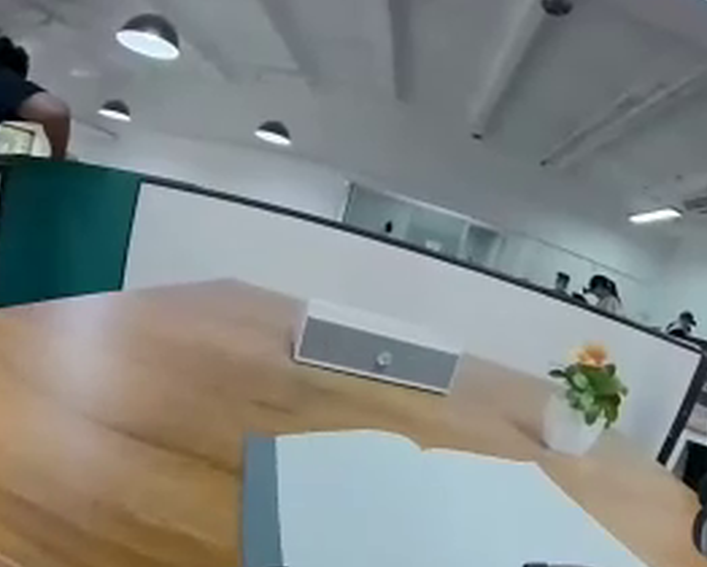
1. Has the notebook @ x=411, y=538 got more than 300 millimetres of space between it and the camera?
nope
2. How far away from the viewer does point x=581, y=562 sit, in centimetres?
I'd estimate 22.6 centimetres.
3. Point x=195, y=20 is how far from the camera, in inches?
Maybe 184.9 inches.
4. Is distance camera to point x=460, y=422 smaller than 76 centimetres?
yep
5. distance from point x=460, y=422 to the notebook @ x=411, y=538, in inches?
Close to 11.7 inches.
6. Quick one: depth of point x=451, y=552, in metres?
Around 0.220 metres.
